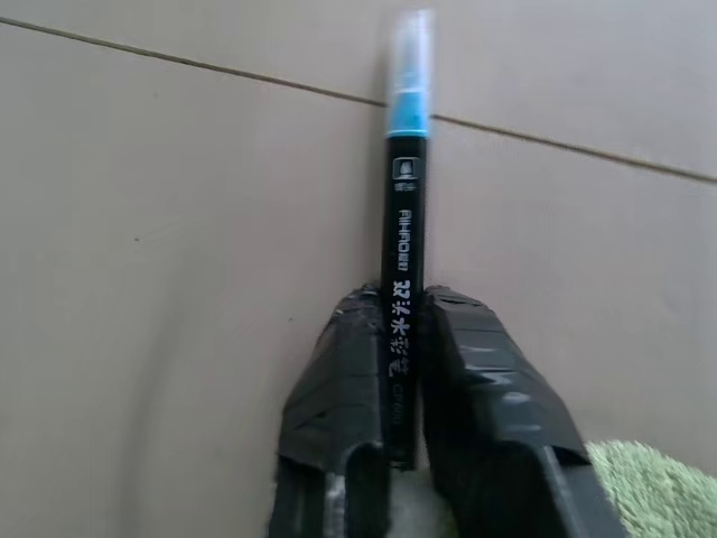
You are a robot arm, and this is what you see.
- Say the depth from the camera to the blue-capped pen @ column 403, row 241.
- 9.8 centimetres.
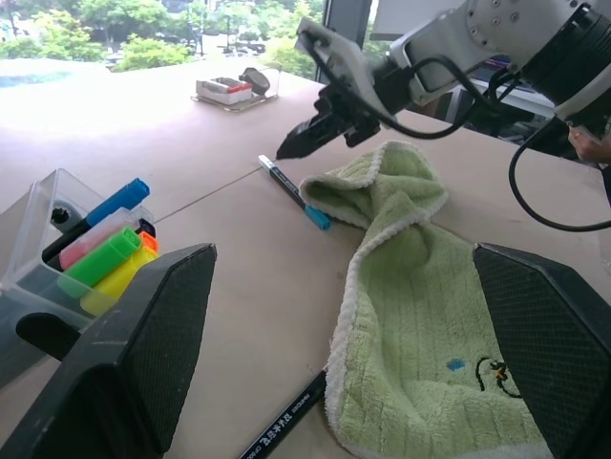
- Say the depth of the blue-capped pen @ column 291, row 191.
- 38.7 centimetres.
